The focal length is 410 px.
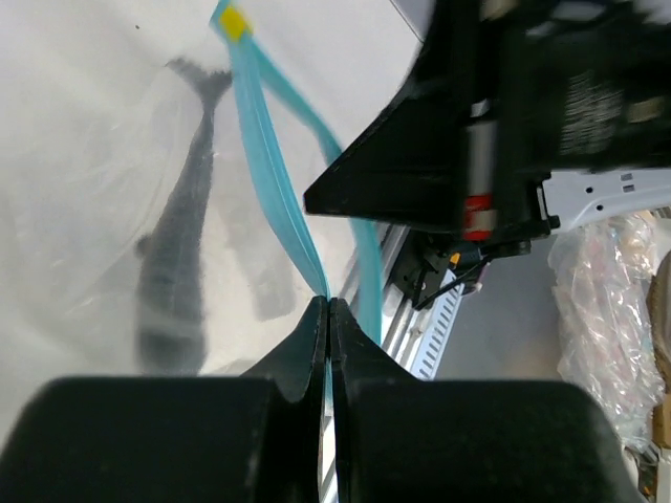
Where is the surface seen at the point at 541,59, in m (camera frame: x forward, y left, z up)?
(0.144, -0.073, 0.070)

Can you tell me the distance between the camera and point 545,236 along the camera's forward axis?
1.306 feet

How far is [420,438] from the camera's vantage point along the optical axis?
0.03m

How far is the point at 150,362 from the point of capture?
11.90 inches

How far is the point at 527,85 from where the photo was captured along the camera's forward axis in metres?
0.14

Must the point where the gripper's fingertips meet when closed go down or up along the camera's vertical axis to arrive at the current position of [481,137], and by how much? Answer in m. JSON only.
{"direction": "up", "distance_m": 0.065}

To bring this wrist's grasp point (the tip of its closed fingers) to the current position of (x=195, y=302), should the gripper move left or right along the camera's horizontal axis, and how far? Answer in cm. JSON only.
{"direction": "left", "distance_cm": 11.2}

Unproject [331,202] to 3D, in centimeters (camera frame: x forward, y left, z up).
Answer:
(21.5, 0.3, 2.8)

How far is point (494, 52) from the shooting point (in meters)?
0.15

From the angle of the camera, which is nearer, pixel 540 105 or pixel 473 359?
pixel 540 105

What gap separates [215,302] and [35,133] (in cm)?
17.4

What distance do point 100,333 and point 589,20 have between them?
12.79 inches

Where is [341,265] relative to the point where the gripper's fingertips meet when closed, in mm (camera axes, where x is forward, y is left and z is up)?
(276, -6, 9)

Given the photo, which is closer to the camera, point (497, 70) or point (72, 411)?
point (72, 411)

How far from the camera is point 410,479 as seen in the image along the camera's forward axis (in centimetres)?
2.9

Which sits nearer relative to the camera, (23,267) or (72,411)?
(72,411)

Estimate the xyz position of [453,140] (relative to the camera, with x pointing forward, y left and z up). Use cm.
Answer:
(17.6, -5.0, 4.9)

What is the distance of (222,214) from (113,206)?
0.278 feet

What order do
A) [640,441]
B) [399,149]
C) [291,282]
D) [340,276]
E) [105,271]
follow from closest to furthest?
1. [399,149]
2. [105,271]
3. [291,282]
4. [340,276]
5. [640,441]

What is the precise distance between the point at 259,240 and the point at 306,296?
71 millimetres

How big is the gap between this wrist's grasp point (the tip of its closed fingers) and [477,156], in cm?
8.4

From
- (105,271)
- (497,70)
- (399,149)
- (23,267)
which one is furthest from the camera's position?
(105,271)

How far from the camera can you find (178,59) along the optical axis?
0.35 meters

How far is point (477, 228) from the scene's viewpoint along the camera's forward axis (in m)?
0.17

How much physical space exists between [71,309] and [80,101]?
0.505ft

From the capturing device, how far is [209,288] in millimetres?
337

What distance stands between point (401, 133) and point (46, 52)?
276mm
